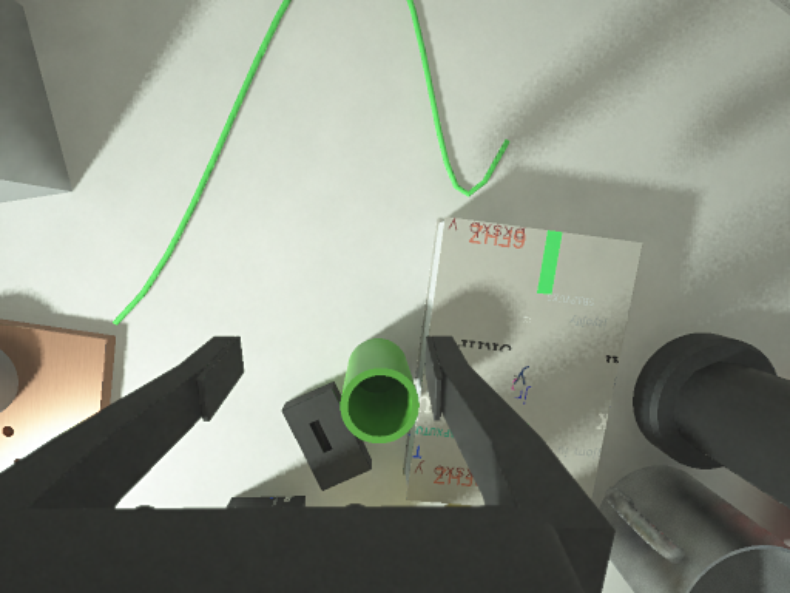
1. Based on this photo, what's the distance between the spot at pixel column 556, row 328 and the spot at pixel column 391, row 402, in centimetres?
11 cm
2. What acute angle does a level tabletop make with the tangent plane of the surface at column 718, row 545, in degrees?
90°
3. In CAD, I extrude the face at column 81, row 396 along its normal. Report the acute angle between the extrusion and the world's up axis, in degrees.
0°
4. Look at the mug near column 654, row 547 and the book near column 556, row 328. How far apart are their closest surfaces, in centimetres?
1 cm
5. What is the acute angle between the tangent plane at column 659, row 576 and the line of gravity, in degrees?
0°
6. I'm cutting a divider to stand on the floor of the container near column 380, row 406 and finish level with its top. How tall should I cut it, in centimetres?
6 cm
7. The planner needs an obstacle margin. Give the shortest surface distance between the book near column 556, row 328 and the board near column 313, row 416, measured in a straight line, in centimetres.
2 cm
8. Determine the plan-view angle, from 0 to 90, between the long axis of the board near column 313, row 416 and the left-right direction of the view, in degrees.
67°
